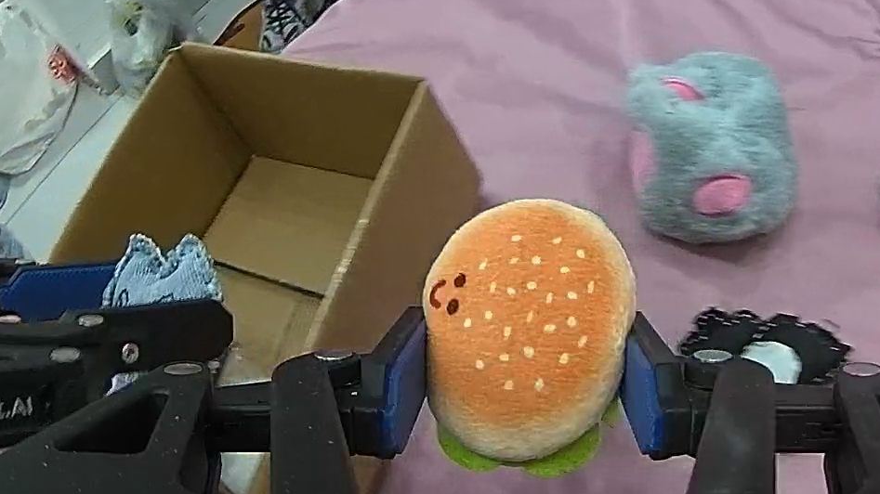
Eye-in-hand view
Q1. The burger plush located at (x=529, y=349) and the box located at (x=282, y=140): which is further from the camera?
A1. the box

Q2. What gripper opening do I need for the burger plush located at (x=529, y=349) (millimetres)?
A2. 38 millimetres

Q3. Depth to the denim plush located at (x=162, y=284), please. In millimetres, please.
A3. 184 millimetres

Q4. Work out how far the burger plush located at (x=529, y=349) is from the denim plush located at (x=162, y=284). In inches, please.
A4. 5.0 inches

